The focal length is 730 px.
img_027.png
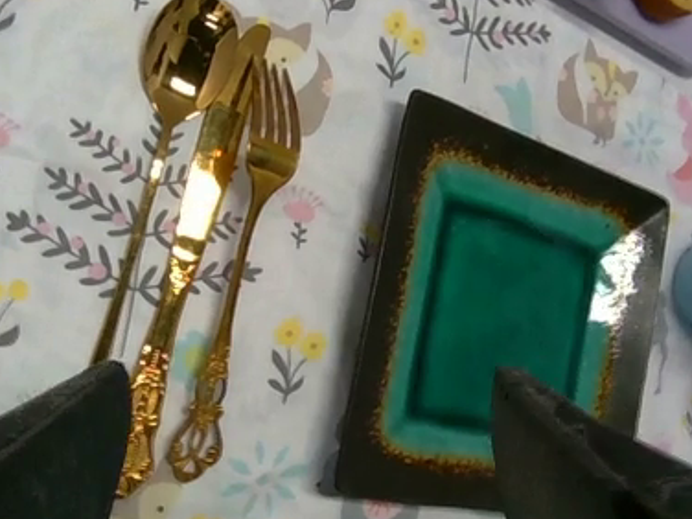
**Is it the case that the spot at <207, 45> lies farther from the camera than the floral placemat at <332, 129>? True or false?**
false

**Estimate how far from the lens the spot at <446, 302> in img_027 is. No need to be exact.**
around 39cm

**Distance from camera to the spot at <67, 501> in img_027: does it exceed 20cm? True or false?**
false

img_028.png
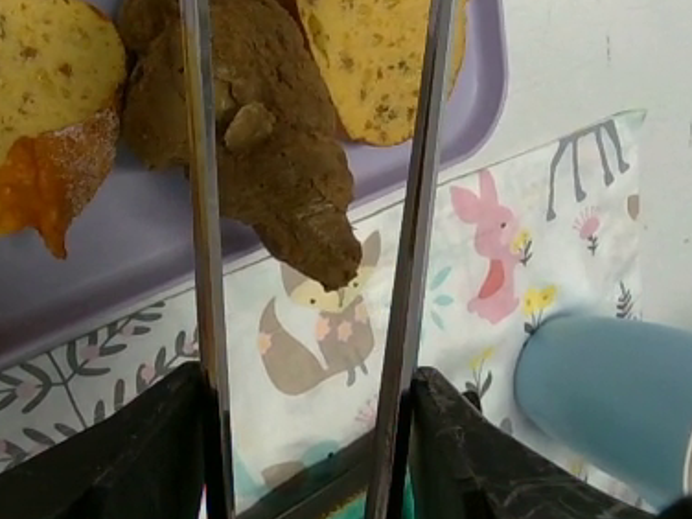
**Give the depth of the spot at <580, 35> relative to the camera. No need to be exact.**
around 36cm

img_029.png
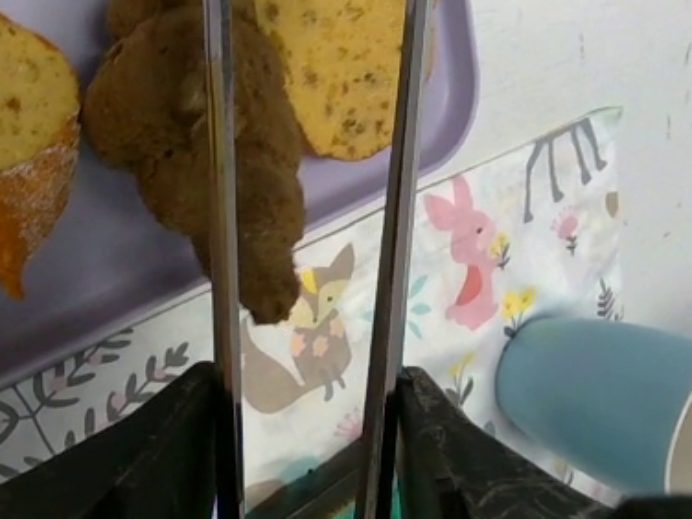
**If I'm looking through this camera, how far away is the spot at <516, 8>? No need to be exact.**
around 34cm

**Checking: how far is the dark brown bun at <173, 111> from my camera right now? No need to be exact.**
around 19cm

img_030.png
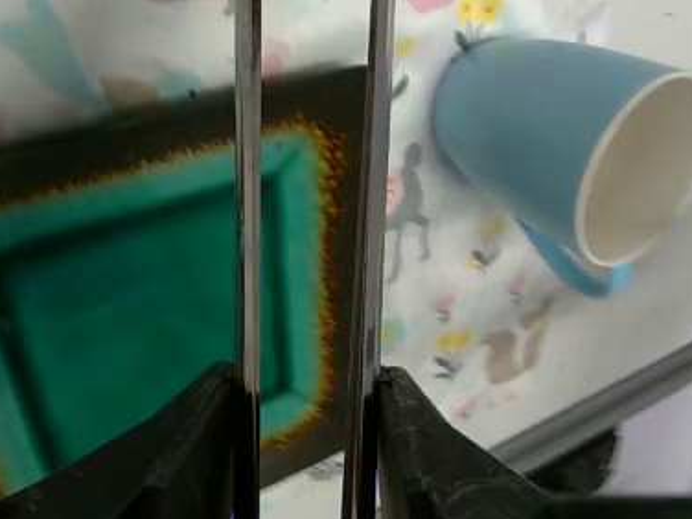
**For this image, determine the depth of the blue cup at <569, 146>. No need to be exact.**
around 28cm

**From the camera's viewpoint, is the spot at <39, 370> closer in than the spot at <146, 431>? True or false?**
false

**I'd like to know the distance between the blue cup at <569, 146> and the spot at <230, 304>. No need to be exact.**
around 16cm

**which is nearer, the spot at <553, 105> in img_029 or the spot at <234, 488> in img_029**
the spot at <234, 488> in img_029

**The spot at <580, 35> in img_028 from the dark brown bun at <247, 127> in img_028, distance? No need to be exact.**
around 24cm

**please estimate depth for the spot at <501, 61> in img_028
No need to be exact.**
around 32cm

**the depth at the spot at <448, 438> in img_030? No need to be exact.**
around 10cm

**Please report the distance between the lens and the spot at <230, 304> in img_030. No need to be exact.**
around 32cm

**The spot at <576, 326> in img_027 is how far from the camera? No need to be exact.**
around 44cm

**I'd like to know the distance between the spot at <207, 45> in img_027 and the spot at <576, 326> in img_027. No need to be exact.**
around 27cm

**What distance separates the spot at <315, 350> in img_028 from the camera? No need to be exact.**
around 30cm

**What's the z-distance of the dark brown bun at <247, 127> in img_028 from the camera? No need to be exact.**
around 18cm

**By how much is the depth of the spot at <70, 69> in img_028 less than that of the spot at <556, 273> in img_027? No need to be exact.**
25cm

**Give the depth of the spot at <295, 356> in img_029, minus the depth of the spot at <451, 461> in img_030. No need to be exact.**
20cm

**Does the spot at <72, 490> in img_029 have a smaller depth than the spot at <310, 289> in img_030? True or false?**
true

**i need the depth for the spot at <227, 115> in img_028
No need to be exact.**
around 18cm

